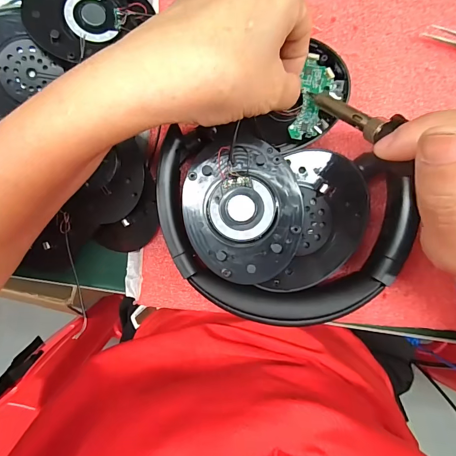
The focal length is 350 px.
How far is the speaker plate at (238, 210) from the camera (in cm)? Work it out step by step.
Endpoints: (243, 140), (242, 284)
Actual size ~ 8.8 cm
Apparent size = sqrt((243 - 242)**2 + (284 - 140)**2) = 144 px
Depth = focal length * actual size / apparent size = 350 * 8.8 / 144 = 21.4 cm
